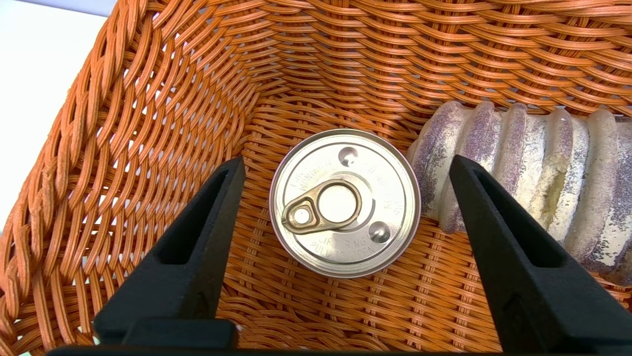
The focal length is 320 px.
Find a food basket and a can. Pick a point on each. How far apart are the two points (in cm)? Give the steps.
Food basket: pixel (216, 78), depth ≈ 16.6 cm
Can: pixel (345, 197), depth ≈ 14.7 cm
Gap across the image ≈ 8.9 cm
Depth gap = 16.6 - 14.7 = 1.9 cm
Distance = √(gap across the image² + depth gap²) = √(8.9² + 1.9²) = 9.1 cm
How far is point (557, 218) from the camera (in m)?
0.131
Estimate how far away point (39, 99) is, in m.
0.228
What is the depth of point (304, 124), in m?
0.193
